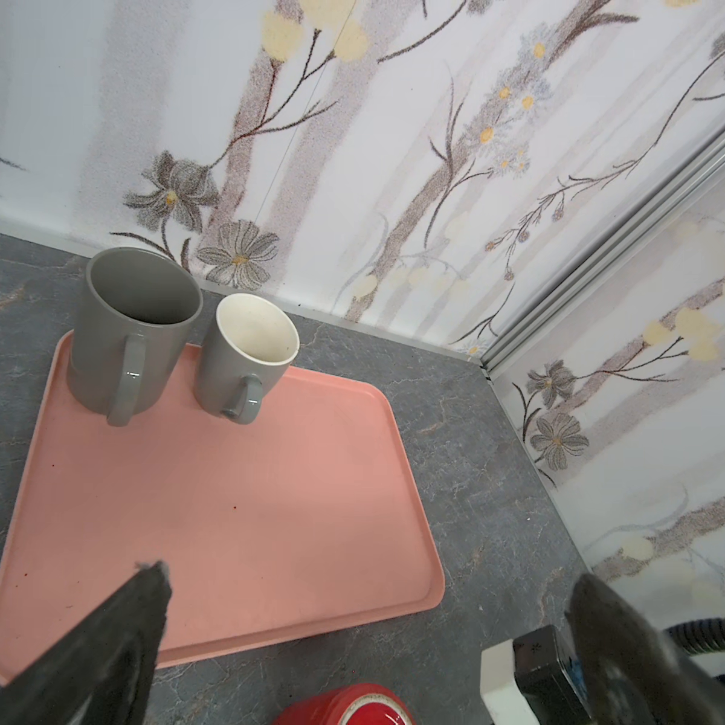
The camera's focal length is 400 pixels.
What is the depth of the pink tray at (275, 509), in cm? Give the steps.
Physical span ≈ 38.2 cm
Opposite edges: (15, 510), (409, 468)
Span in the image = √((409 − 15)² + (510 − 468)²) = 396 px
Depth = focal length × physical span ÷ span in the image = 400 × 38.2 ÷ 396 = 38.6 cm
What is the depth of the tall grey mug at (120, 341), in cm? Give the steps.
Physical span ≈ 13.2 cm
Opposite edges: (92, 410), (158, 254)
Span in the image = √((158 − 92)² + (410 − 254)²) = 169 px
Depth = focal length × physical span ÷ span in the image = 400 × 13.2 ÷ 169 = 31.2 cm
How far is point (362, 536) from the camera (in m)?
0.425
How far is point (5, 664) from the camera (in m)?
0.230
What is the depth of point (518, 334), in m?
0.871
